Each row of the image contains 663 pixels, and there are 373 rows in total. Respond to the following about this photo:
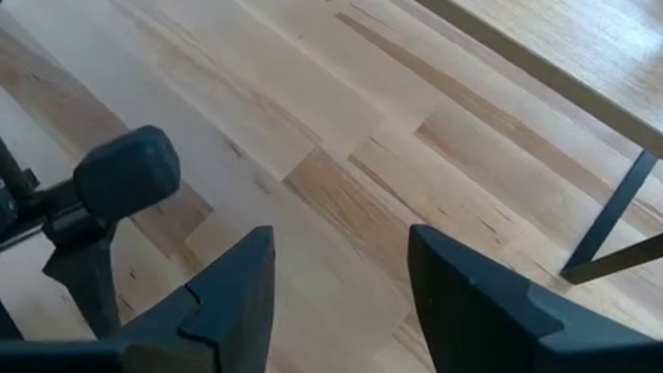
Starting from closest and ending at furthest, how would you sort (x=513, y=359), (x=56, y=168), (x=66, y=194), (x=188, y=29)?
(x=513, y=359)
(x=66, y=194)
(x=56, y=168)
(x=188, y=29)

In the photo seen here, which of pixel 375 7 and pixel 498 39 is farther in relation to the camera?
pixel 375 7

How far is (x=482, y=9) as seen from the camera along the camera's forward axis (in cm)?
19.6

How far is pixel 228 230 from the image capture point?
0.30m

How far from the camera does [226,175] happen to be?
319mm

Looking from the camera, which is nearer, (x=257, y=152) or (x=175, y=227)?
(x=175, y=227)

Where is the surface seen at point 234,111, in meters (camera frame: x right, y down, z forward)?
(-0.072, -0.056, 0.339)

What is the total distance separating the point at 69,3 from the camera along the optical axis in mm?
370

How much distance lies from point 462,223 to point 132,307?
0.717 feet

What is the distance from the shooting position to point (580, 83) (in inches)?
7.25

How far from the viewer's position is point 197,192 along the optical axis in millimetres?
314

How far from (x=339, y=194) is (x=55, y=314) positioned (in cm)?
19.5

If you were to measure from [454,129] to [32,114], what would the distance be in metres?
0.31

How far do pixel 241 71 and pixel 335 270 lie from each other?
0.551 ft

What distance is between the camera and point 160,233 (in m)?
0.30

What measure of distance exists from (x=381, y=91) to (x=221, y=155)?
0.13m

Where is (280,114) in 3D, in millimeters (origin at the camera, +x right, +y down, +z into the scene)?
(-38, -54, 340)

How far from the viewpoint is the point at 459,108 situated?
348 mm

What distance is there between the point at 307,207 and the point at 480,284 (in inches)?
9.50

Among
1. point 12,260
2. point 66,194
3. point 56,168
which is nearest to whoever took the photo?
point 66,194

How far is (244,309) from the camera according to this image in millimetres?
73

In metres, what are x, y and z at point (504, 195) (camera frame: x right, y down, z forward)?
(0.117, 0.006, 0.323)

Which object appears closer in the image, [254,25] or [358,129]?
[358,129]
